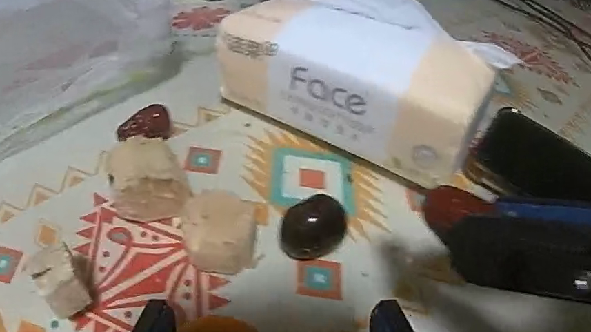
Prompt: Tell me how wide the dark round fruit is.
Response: I'd say 3.0 centimetres.

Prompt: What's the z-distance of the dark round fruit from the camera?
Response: Somewhere near 16.2 centimetres.

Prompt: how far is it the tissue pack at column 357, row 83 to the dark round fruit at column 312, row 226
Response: The distance is about 6.8 centimetres.

